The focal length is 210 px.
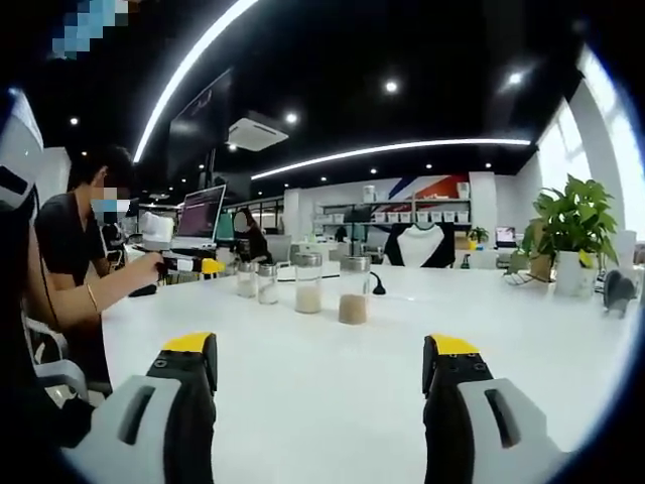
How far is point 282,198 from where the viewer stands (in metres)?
6.174

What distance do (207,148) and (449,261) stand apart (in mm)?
1249

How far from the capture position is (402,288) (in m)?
0.608

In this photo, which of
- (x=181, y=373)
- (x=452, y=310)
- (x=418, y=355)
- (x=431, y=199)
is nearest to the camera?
(x=181, y=373)

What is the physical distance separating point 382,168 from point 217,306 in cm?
573.3

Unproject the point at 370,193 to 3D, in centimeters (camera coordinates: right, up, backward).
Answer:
(133.1, 128.9, -541.9)

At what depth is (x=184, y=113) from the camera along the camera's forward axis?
782mm

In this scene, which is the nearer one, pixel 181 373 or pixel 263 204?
pixel 181 373

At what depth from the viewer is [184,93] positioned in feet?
6.409

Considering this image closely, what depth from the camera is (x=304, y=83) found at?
2267 mm

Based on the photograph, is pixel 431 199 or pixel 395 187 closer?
pixel 431 199

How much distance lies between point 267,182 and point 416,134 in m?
4.254

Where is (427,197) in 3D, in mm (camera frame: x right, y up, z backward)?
(2684, 1112, -4731)

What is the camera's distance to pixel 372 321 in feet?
1.230

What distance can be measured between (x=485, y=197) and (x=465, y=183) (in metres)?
0.606

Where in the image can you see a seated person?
[70,253]

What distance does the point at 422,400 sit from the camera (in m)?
0.146

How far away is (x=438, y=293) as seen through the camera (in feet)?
1.728
